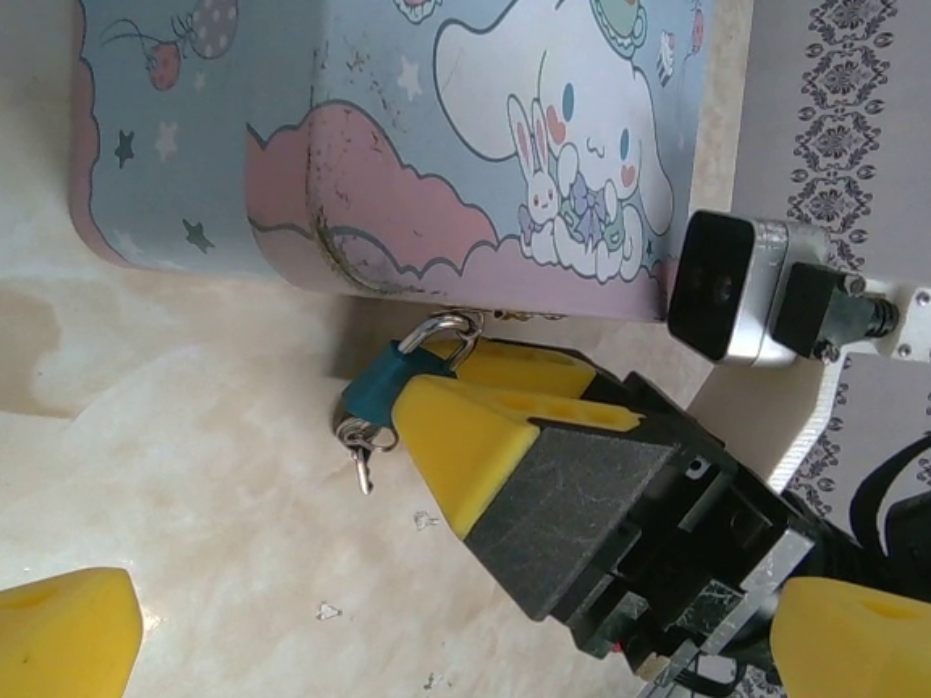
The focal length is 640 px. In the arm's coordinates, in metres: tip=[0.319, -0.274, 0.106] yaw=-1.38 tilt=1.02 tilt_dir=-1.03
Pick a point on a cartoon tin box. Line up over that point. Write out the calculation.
Cartoon tin box: pixel (430, 126)
Spot straight below the gripper: (119, 488)
Offset right in the image ≈ 0.015 m
Offset up in the image ≈ 0.072 m
Image right, in the arm's axes = (cos(yaw), sin(yaw)) = (cos(-1.38), sin(-1.38)) = (0.190, -0.982)
Image up, in the arm's axes = (-sin(yaw), cos(yaw)) = (0.982, 0.190)
Move = offset right × image right + offset up × image up = 0.015 × (0.190, -0.982) + 0.072 × (0.982, 0.190) = (0.074, -0.001) m
Goal = tip + move = (0.319, -0.274) + (0.074, -0.001) = (0.393, -0.275) m
Length of the move = √(0.074² + (-0.001)²) = 0.074 m
Lined up already (within 0.02 m)? 0.074 ≥ 0.02, so no
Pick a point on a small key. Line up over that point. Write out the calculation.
Small key: pixel (362, 462)
Spot straight below the gripper: (119, 488)
Offset right in the image ≈ 0.076 m
Offset up in the image ≈ -0.012 m, after correcting for the viewing angle (in raw pixels, the point is above the landing spot)
Image right, in the arm's axes = (cos(yaw), sin(yaw)) = (cos(-1.38), sin(-1.38)) = (0.190, -0.982)
Image up, in the arm's axes = (-sin(yaw), cos(yaw)) = (0.982, 0.190)
Move = offset right × image right + offset up × image up = 0.076 × (0.190, -0.982) + (-0.012) × (0.982, 0.190) = (0.003, -0.077) m
Goal = tip + move = (0.319, -0.274) + (0.003, -0.077) = (0.322, -0.351) m
Length of the move = √(0.003² + (-0.077)²) = 0.077 m
Lined up already (within 0.02 m)? 0.077 ≥ 0.02, so no
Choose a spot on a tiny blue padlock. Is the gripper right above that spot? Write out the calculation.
Tiny blue padlock: pixel (375, 385)
Spot straight below the gripper: (119, 488)
Offset right in the image ≈ 0.068 m
Offset up in the image ≈ 0.015 m
Image right, in the arm's axes = (cos(yaw), sin(yaw)) = (cos(-1.38), sin(-1.38)) = (0.190, -0.982)
Image up, in the arm's axes = (-sin(yaw), cos(yaw)) = (0.982, 0.190)
Move = offset right × image right + offset up × image up = 0.068 × (0.190, -0.982) + 0.015 × (0.982, 0.190) = (0.028, -0.064) m
Goal = tip + move = (0.319, -0.274) + (0.028, -0.064) = (0.347, -0.338) m
Length of the move = √(0.028² + (-0.064)²) = 0.070 m
Lined up (within 0.02 m)? 0.070 ≥ 0.02, so no
